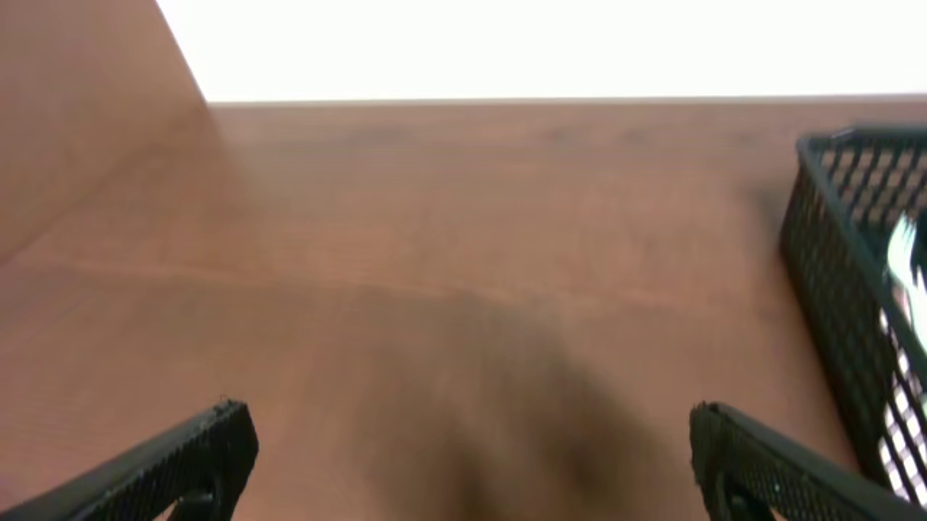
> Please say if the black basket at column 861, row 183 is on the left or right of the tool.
right
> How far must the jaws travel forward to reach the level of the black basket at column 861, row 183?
0.27 metres
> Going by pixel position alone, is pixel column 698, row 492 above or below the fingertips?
below
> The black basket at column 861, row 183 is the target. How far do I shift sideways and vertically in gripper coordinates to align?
right 0.29 metres, then down 0.03 metres
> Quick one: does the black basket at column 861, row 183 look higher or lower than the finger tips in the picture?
higher
